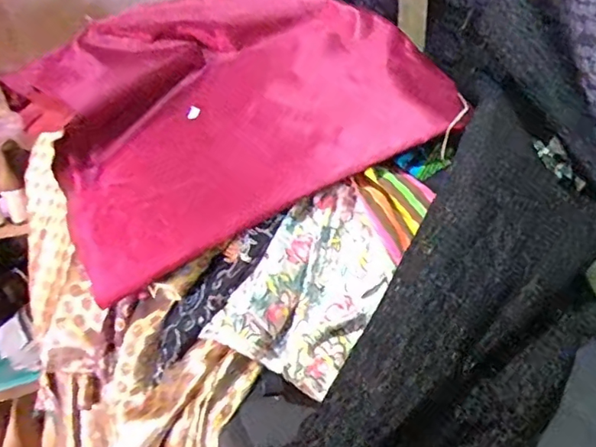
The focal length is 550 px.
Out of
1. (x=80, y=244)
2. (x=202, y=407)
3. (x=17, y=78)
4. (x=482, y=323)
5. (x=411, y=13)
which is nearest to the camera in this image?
(x=482, y=323)

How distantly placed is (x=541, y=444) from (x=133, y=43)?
70.7 cm

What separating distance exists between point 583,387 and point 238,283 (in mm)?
411

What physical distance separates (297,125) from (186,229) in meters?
0.185

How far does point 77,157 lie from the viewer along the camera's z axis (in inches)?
29.49

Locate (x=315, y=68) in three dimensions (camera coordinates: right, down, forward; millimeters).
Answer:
(25, -217, 771)

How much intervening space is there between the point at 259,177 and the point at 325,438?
316mm

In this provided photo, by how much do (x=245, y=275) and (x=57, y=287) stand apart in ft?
0.866

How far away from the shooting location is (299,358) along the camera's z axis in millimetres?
595

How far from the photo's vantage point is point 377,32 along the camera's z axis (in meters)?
0.780

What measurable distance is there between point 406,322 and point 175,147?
15.48 inches

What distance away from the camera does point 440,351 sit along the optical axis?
0.496 metres

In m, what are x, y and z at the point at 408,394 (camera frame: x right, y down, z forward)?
(0.096, 0.149, 0.471)

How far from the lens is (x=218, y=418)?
23.60 inches

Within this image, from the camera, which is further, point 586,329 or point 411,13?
point 411,13

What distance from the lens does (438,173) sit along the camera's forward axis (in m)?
0.670

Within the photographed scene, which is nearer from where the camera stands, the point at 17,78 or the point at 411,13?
the point at 17,78

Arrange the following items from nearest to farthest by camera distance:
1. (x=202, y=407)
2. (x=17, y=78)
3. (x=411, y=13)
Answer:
(x=202, y=407)
(x=17, y=78)
(x=411, y=13)

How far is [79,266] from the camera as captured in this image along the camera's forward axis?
70.2 centimetres

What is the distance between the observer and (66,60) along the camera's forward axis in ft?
2.415

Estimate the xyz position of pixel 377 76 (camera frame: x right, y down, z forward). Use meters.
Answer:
(0.107, -0.197, 0.734)

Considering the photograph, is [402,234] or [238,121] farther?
[238,121]

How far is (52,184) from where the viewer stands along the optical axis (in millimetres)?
793
